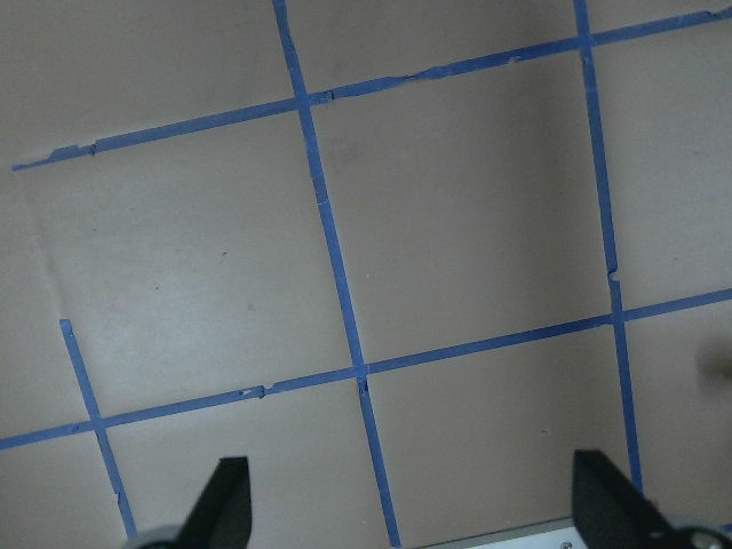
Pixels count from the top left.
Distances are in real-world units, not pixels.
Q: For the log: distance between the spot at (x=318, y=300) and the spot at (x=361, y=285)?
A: ~4.1 cm
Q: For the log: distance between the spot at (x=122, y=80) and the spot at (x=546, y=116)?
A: ~35.4 cm
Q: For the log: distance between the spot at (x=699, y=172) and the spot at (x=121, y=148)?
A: ~49.6 cm
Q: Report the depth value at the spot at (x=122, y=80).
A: ~43.7 cm
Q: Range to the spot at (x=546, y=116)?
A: ~45.0 cm
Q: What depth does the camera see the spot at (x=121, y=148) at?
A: ~44.7 cm
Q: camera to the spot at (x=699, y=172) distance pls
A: ~46.2 cm
